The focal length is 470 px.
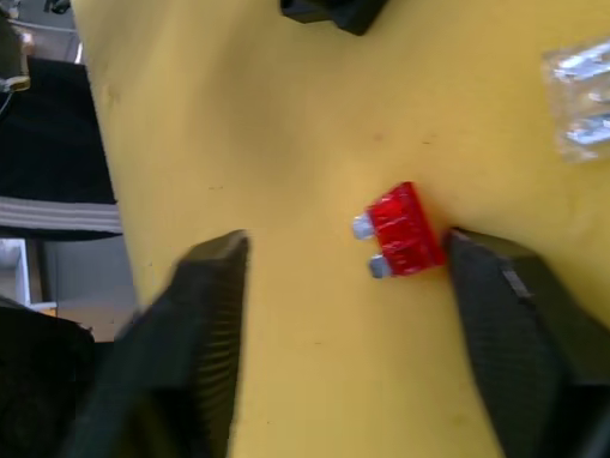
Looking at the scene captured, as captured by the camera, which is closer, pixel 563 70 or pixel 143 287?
pixel 563 70

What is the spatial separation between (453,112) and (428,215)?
0.073ft

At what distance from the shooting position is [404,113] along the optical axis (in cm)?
10.5

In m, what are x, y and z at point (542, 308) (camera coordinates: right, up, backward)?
(0.035, -0.012, -0.070)

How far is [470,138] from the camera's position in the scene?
92 mm

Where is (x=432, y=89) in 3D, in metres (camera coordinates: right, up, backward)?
(0.027, 0.030, -0.099)

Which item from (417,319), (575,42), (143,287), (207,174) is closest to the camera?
(575,42)

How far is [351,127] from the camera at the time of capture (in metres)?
0.117

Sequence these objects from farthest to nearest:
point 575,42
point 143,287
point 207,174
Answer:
point 143,287 > point 207,174 > point 575,42

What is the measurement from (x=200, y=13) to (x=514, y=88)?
13.7 cm

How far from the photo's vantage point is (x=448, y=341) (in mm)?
94

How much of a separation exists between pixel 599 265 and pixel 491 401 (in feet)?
0.094

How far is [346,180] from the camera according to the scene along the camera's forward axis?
11.8cm

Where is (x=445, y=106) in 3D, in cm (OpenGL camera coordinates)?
(2.9, 2.6, -9.7)

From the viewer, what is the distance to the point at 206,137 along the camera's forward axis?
0.572 feet

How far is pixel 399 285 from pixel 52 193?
3.023 ft

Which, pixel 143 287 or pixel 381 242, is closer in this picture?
pixel 381 242

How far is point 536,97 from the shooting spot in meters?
0.082

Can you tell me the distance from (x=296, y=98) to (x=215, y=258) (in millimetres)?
62

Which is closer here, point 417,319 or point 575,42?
point 575,42

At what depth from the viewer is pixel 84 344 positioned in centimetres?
29.3

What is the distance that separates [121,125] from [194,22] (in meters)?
0.090

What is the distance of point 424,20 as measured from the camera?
0.100 meters
